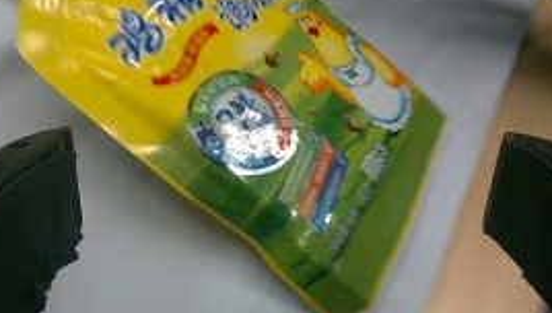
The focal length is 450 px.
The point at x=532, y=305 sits two hundred fourteen millimetres from the camera.
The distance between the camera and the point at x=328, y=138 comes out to one hundred eighty-two millimetres.
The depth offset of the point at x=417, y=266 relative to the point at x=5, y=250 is one hundred twenty-eight millimetres.
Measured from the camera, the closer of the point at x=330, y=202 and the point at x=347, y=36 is the point at x=330, y=202.
